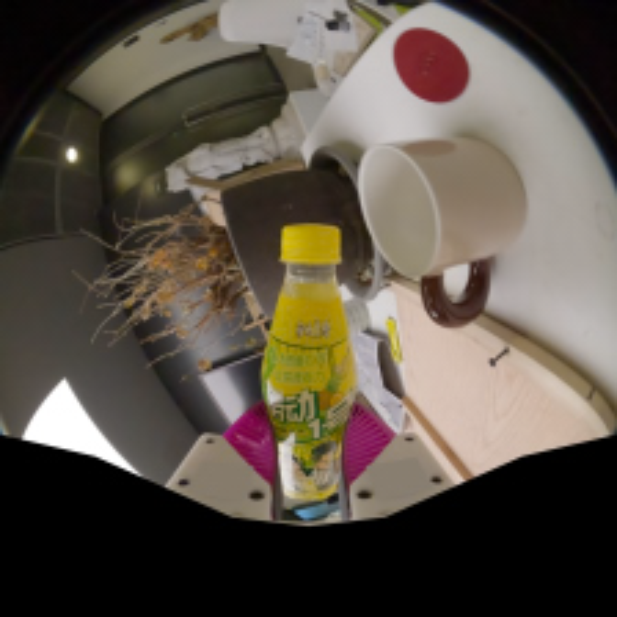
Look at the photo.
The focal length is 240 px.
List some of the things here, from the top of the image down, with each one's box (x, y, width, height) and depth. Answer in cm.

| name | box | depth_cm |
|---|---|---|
| white cloth | [165, 127, 116, 74] | 161.2 |
| white mug | [358, 138, 168, 190] | 15.9 |
| white paper sheet | [353, 333, 52, 99] | 60.2 |

